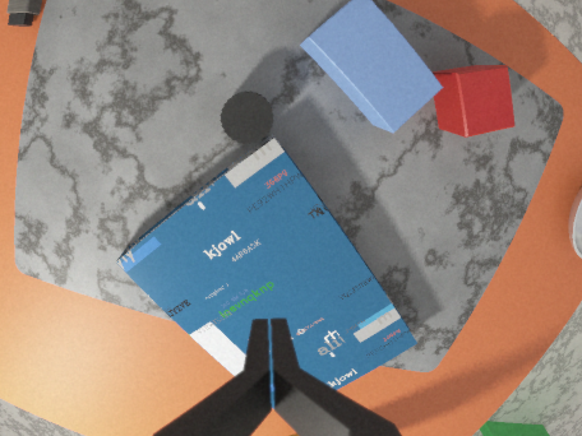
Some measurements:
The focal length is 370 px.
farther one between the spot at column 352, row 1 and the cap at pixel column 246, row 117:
cap at pixel column 246, row 117
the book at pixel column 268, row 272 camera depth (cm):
26.3
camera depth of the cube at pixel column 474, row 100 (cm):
20.9
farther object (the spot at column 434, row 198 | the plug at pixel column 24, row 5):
spot at column 434, row 198
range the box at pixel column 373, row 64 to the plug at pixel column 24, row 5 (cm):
23.5
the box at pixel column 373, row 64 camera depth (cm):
19.8
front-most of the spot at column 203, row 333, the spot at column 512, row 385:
spot at column 203, row 333
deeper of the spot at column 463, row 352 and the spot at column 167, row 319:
spot at column 463, row 352
